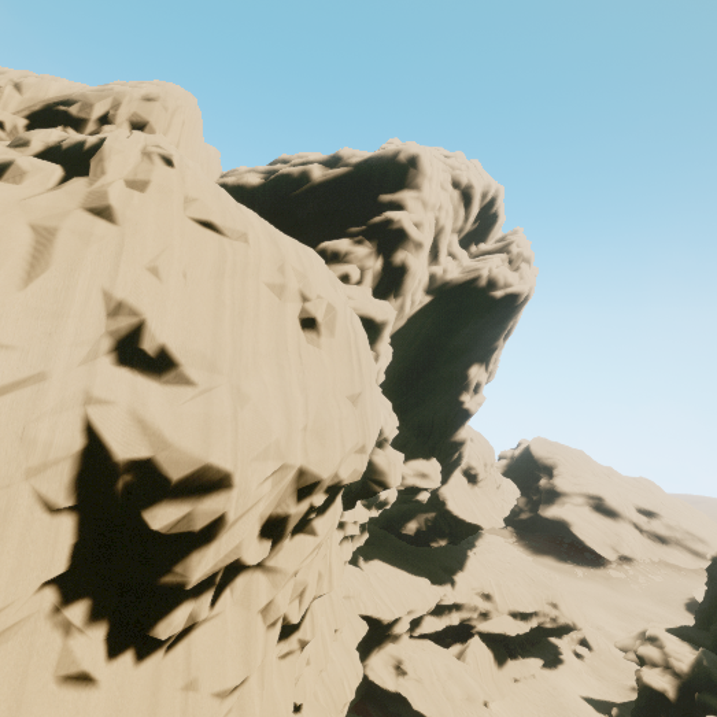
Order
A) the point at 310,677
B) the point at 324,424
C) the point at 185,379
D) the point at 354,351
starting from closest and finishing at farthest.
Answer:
1. the point at 185,379
2. the point at 324,424
3. the point at 354,351
4. the point at 310,677

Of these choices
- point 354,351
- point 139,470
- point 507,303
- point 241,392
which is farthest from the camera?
point 507,303

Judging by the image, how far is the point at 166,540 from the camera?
30.1 ft

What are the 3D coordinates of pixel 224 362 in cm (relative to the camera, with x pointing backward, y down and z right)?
(-1085, 8, -338)

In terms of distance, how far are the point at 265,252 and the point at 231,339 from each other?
3.51 m

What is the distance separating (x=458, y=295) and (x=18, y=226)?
1258 inches

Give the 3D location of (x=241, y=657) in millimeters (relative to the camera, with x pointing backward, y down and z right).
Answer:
(-10567, 6947, -2747)

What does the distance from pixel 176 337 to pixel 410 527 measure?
1675 inches

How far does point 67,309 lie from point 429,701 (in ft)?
119

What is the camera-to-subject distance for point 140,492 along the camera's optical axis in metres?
8.90

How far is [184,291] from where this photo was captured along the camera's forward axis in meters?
10.5

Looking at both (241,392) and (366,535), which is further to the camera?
(366,535)

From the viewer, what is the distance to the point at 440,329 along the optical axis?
38105 millimetres

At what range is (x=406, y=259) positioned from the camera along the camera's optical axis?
29931 millimetres

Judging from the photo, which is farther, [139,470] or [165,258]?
[165,258]

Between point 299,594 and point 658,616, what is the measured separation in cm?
7663

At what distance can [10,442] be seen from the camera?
736 cm

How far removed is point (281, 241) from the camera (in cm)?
1482

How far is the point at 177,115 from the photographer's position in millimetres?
20085

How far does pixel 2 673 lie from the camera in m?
7.18

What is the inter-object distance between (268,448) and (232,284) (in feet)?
15.4

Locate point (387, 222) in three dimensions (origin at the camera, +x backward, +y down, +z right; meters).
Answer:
(-29.20, -9.22, 1.91)

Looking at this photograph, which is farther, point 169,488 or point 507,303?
point 507,303
